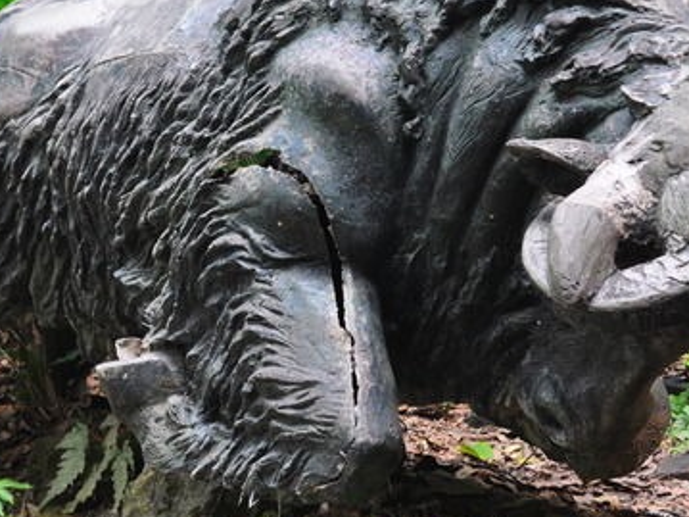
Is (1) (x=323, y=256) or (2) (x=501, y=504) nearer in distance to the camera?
(1) (x=323, y=256)

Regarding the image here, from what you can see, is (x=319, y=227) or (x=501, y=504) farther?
(x=501, y=504)

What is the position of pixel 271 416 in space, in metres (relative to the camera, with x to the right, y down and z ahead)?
(-0.14, 0.30, 6.39)

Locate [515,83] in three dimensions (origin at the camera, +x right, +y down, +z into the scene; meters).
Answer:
(0.31, -0.32, 6.05)

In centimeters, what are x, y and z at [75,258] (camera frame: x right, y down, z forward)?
(-63, 0, 787)

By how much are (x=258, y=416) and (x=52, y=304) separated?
1784mm

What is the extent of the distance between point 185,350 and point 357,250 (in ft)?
2.16

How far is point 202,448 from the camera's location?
22.2 feet

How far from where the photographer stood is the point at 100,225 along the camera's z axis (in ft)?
25.0

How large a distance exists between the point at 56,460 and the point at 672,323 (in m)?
4.10

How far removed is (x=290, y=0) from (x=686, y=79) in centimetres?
123

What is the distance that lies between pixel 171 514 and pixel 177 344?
1.13 meters

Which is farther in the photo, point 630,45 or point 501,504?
point 501,504

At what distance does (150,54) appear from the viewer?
7409 mm

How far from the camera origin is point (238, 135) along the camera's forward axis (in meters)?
6.73

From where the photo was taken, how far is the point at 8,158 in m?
8.04

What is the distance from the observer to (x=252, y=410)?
648cm

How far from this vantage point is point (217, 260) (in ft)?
22.0

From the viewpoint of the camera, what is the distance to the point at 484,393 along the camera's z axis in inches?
262

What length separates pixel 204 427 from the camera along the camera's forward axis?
679 centimetres

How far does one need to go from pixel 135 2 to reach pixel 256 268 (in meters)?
1.57
